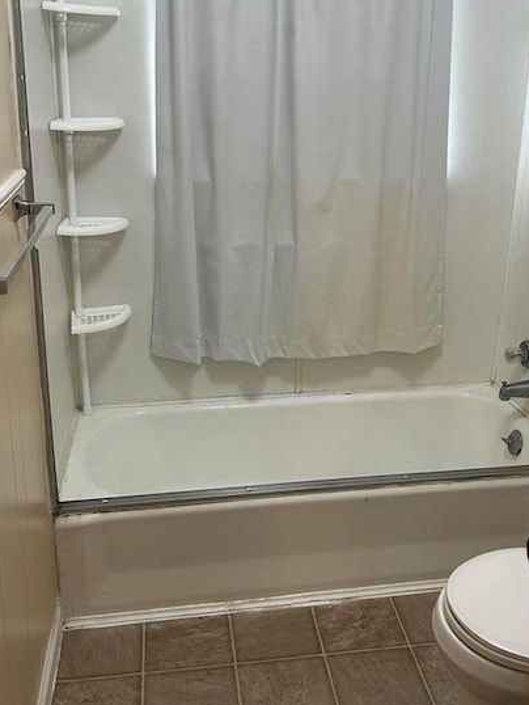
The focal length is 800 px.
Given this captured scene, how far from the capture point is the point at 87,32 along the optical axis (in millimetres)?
2340

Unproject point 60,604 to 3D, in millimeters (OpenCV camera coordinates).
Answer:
(-541, 671, 2215)

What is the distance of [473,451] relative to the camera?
2.82 m

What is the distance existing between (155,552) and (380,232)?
47.5 inches

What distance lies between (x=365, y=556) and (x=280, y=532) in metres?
0.27

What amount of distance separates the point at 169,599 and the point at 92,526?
0.32 m

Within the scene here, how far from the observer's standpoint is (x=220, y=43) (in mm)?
2313

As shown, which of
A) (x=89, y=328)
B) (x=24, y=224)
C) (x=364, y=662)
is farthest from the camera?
(x=89, y=328)

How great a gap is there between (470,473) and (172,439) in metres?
1.01

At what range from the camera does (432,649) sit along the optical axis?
2.13 metres

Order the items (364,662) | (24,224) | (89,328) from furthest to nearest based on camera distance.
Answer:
1. (89,328)
2. (364,662)
3. (24,224)

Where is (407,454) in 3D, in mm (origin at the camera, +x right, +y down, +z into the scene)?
(511, 360, 2853)

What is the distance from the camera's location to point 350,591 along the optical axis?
2.35 m

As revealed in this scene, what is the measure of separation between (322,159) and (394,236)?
1.17 feet

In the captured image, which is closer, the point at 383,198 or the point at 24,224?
the point at 24,224

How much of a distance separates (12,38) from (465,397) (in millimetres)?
1894

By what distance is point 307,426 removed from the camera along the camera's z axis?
281cm

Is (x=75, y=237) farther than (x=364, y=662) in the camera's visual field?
Yes

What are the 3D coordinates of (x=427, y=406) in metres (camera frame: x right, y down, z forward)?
(0.59, 0.19, 2.86)

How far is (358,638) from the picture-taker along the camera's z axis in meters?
2.19

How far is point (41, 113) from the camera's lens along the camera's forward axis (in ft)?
6.78

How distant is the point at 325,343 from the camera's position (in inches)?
107
